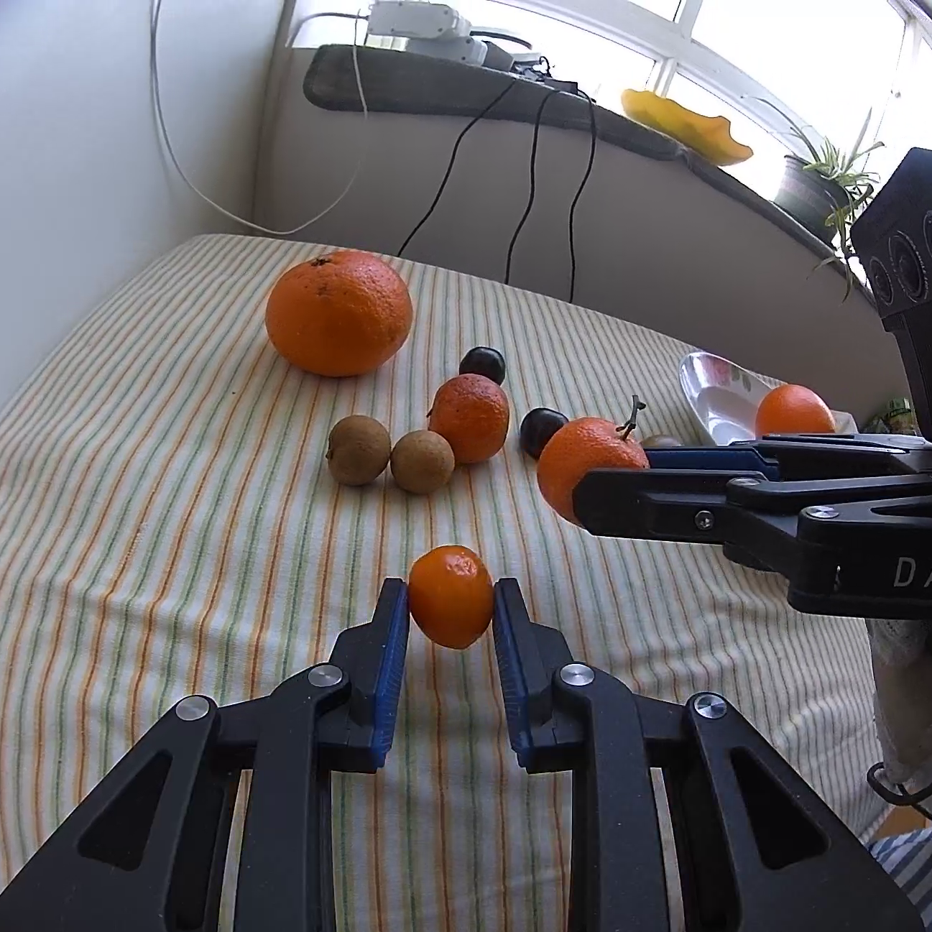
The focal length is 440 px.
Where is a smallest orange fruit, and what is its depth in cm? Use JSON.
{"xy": [449, 582], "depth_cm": 11.3}
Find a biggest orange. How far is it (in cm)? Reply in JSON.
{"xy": [337, 316], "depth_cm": 17.8}
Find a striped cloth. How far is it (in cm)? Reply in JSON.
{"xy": [145, 537], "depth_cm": 12.9}
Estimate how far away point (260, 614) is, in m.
0.125
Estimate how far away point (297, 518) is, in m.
0.151
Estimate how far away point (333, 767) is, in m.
0.066
